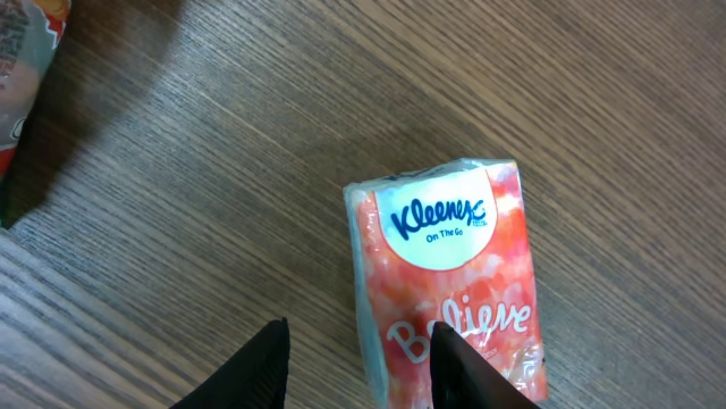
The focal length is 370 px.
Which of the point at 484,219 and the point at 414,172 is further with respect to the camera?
the point at 414,172

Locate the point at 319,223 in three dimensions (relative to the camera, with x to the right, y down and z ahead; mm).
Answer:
(-14, 7, 128)

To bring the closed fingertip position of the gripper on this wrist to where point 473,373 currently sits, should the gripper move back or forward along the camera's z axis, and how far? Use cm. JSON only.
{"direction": "back", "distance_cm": 2.9}

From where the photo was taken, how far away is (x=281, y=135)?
0.126 meters

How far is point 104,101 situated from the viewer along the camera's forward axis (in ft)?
0.391

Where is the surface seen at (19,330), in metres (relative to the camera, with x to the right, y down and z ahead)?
(-0.109, 0.041, 0.118)

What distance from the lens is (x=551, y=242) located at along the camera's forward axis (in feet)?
0.457

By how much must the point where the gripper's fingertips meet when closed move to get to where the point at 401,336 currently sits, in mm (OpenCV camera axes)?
(11, 1, 4)

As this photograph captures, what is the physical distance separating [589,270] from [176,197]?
0.506ft

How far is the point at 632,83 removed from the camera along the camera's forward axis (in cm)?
14.3

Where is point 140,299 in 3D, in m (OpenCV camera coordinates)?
(-0.073, 0.032, 0.122)

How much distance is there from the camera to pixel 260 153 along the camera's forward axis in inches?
4.95

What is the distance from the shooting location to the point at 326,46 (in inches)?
5.03

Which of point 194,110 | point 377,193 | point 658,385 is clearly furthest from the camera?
point 658,385

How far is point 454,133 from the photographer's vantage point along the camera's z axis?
13.4 cm

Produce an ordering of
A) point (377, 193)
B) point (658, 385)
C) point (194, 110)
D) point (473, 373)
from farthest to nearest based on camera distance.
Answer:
1. point (658, 385)
2. point (194, 110)
3. point (377, 193)
4. point (473, 373)

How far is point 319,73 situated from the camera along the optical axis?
0.419 feet

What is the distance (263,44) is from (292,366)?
0.366ft

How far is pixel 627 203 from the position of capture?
143mm

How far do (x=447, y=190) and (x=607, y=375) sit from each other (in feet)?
0.365

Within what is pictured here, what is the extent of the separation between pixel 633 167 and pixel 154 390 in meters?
0.194

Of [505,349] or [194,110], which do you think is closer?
[505,349]

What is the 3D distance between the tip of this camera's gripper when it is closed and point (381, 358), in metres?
0.011

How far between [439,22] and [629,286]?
0.412ft

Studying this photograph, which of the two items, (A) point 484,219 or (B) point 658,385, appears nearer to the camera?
(A) point 484,219

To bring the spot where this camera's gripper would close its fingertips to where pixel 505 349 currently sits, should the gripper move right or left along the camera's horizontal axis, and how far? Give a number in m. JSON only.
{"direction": "right", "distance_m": 0.041}

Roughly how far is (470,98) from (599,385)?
0.402 ft
